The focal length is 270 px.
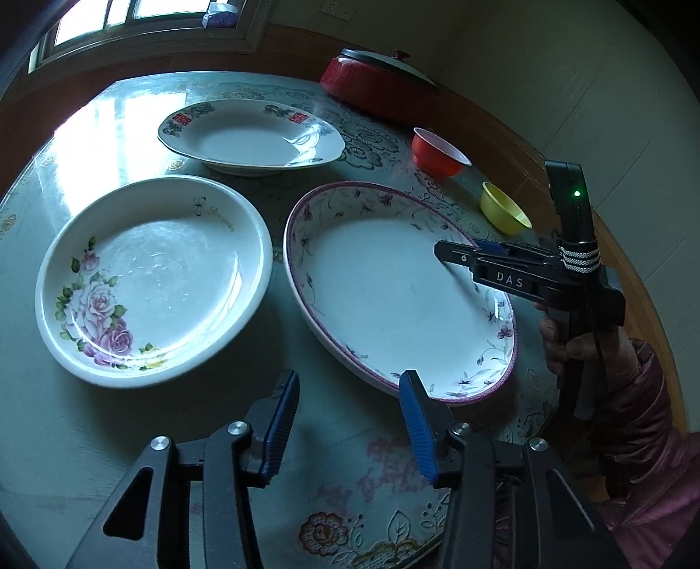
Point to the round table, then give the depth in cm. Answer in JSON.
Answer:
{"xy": [350, 482], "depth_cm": 12.0}

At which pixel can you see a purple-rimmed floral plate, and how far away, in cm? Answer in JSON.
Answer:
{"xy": [385, 289], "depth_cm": 19.6}

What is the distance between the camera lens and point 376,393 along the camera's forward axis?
0.156 metres

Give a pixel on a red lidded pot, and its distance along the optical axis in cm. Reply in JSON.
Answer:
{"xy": [376, 83], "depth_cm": 45.3}

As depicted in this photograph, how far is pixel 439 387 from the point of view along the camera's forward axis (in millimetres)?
158

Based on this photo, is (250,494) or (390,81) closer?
(250,494)

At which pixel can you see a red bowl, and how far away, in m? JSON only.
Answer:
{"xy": [438, 151], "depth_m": 0.356}

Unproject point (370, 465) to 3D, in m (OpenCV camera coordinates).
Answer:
(0.013, 0.089, 0.129)

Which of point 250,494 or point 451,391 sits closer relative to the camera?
point 250,494

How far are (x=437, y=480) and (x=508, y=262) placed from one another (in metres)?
0.161

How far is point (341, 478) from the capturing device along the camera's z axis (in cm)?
12.0

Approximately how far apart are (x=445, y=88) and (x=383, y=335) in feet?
6.020

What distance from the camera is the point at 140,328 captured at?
0.111 metres

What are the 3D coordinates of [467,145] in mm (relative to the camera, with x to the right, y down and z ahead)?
(685, -919, 1233)

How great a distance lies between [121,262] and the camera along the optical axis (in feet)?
0.406

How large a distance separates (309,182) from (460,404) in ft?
0.791

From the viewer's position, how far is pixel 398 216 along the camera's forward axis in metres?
0.256

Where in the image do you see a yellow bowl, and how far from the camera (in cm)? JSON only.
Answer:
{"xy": [503, 212], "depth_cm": 35.7}

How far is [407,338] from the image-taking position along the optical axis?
0.584ft

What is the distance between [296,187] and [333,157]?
4.7 cm

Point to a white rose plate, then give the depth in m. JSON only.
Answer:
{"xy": [153, 276], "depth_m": 0.130}

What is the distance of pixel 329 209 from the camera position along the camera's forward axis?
0.697 feet

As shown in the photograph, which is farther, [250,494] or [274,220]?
[274,220]
